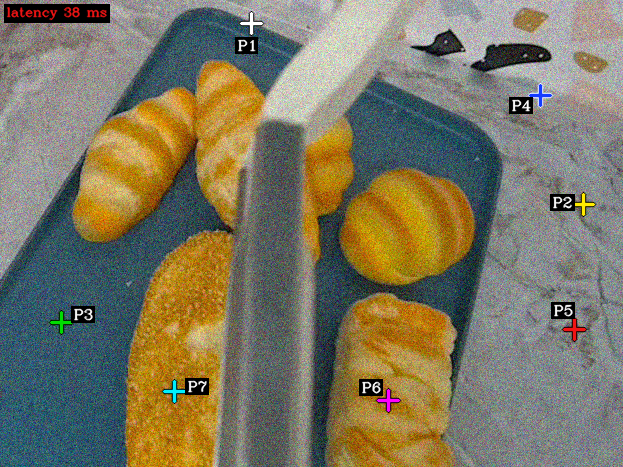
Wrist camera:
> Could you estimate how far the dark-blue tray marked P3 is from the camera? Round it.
37 centimeters
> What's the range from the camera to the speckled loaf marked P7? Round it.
32 centimeters
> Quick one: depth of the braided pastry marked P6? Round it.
37 centimeters
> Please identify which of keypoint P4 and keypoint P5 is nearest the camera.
Keypoint P5
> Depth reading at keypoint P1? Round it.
53 centimeters
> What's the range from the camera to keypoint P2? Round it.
56 centimeters
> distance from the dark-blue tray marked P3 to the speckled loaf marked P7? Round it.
9 centimeters
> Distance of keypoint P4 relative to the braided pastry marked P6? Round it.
35 centimeters
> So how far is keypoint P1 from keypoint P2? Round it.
28 centimeters
